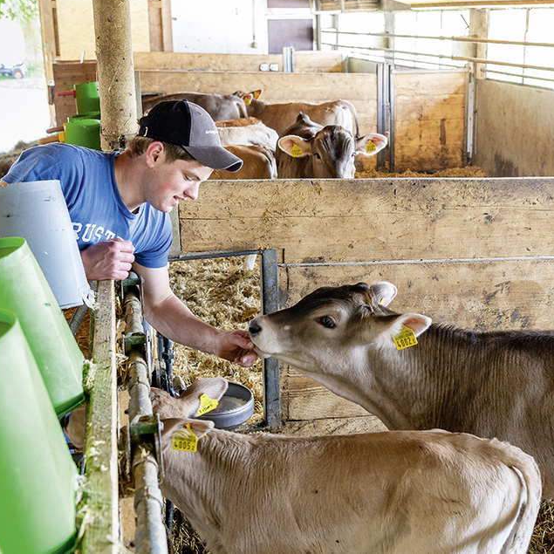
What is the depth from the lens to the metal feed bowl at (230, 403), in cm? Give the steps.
Opposite edges: (249, 389), (214, 426)
Actual size across the line of sight ≈ 23.1 cm
Size in the image = √((249 − 214)² + (426 − 389)²) = 51 px
Focal length ≈ 720 px
Distance = focal length × actual size / size in the image = 720 × 23.1 / 51 = 326.1 cm
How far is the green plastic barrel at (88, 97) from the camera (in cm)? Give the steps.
Opposite edges: (87, 82), (87, 113)
Actual size across the line of sight ≈ 28.1 cm
Size in the image = 113 − 82 = 31 px
Distance = focal length × actual size / size in the image = 720 × 28.1 / 31 = 652.6 cm
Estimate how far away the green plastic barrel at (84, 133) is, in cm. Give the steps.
Opposite edges: (94, 112), (94, 149)
Actual size across the line of sight ≈ 26.3 cm
Size in the image = 149 − 112 = 37 px
Distance = focal length × actual size / size in the image = 720 × 26.3 / 37 = 511.8 cm
